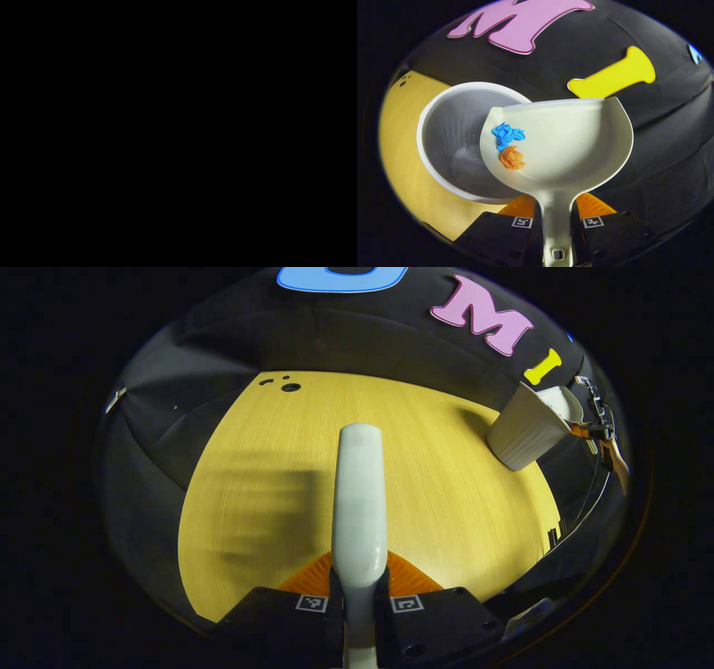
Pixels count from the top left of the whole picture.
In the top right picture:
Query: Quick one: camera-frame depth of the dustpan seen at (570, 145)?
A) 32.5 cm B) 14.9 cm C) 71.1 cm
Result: B
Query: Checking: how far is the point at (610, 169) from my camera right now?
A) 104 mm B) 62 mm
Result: A
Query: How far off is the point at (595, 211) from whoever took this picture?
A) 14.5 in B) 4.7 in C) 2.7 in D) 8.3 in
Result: C
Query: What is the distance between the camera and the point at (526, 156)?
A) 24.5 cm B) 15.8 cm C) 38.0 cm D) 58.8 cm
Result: B
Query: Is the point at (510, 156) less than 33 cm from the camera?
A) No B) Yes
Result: B
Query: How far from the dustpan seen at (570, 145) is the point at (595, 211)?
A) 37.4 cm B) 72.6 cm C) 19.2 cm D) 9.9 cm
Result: D
